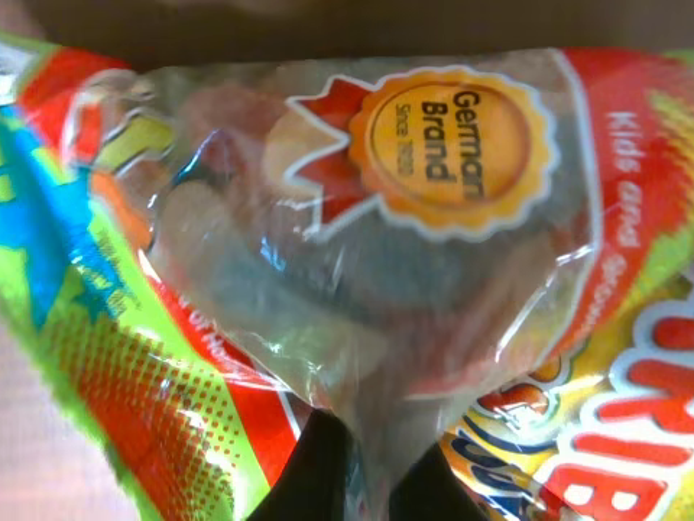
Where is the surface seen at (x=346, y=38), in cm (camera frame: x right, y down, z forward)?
(0.0, -4.2, 8.9)

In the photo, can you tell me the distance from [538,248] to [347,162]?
0.124 ft

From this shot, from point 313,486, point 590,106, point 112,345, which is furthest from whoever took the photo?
point 112,345

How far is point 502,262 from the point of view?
0.274ft

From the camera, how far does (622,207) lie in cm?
8.4

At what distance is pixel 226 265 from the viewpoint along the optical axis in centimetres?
8.7

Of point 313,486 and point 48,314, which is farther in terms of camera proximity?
point 48,314

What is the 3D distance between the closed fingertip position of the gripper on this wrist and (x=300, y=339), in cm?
2.4

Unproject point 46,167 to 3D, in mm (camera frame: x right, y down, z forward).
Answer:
(-58, -18, 91)

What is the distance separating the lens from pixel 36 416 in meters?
0.114

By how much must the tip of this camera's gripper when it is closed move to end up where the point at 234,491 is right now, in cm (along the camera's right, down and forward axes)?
(-2.8, 1.9, 1.4)

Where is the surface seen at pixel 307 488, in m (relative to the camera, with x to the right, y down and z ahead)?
(-0.005, 0.030, 0.062)

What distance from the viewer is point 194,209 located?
0.289 feet

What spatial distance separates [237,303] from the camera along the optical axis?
88 mm

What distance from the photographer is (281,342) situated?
0.286 ft

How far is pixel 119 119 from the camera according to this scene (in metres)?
0.087

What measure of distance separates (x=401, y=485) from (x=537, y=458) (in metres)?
0.053

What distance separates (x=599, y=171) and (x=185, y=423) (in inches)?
3.94

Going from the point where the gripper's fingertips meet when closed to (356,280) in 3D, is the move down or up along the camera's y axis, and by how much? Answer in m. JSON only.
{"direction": "up", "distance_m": 0.031}

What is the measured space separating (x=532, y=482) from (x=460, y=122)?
0.079m

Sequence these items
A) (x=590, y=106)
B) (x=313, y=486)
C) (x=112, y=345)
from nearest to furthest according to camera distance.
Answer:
(x=313, y=486) → (x=590, y=106) → (x=112, y=345)

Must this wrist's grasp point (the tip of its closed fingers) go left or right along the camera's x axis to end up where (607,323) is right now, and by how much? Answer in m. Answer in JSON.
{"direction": "right", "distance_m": 0.049}

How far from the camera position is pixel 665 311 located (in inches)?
3.54

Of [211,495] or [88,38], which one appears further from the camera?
[211,495]
